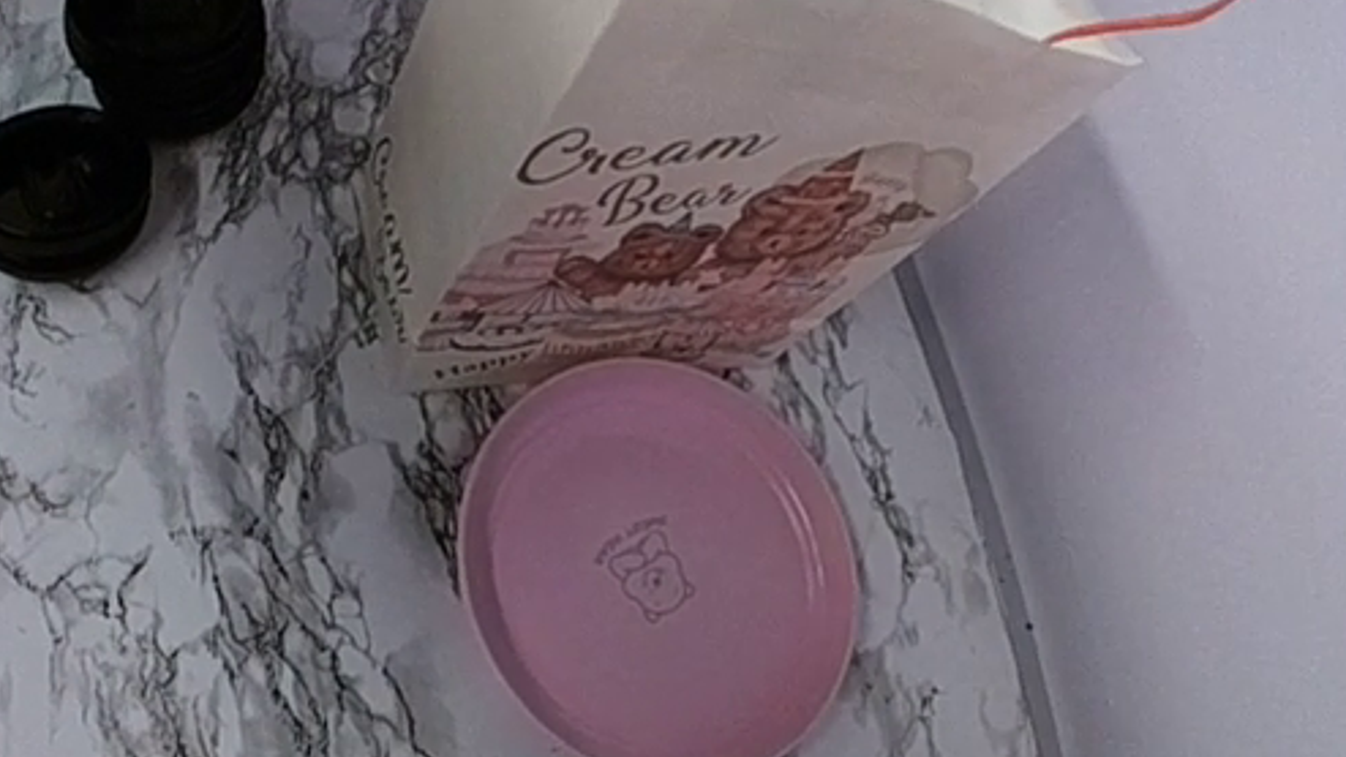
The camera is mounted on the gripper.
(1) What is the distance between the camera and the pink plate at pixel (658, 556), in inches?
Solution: roughly 17.2 inches
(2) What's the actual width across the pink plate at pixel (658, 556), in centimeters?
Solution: roughly 19.8 centimeters
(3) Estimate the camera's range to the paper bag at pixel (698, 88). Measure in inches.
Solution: roughly 9.7 inches
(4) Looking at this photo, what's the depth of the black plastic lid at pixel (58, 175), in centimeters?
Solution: roughly 36.2 centimeters
